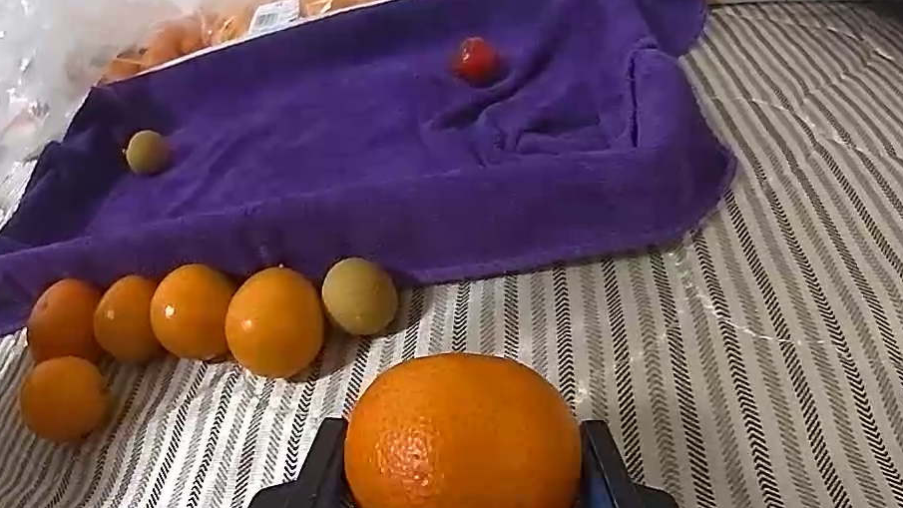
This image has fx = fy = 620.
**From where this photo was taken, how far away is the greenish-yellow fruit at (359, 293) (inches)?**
7 inches.

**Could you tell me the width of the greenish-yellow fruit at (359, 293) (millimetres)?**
25 millimetres.

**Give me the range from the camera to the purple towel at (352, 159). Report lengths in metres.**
0.27 metres.

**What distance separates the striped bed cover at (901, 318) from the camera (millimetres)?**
148 millimetres.

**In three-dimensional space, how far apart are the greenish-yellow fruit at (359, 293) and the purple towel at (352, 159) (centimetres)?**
11 centimetres.

